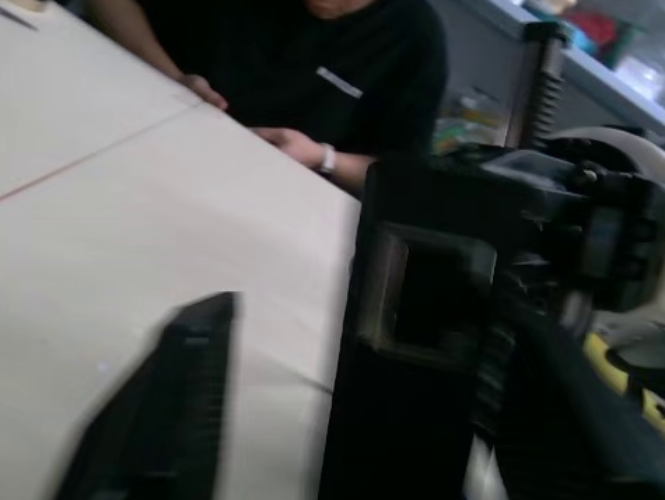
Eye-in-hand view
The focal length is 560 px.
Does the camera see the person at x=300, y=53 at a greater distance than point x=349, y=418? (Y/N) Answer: Y.
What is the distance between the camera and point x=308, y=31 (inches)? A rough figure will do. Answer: 33 inches.
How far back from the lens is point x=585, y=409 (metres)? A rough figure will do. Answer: 0.07 metres.
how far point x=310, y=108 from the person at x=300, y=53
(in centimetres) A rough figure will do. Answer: 8 centimetres.
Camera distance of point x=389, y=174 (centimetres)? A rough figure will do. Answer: 9 centimetres.
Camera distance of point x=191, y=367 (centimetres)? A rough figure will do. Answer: 8 centimetres.
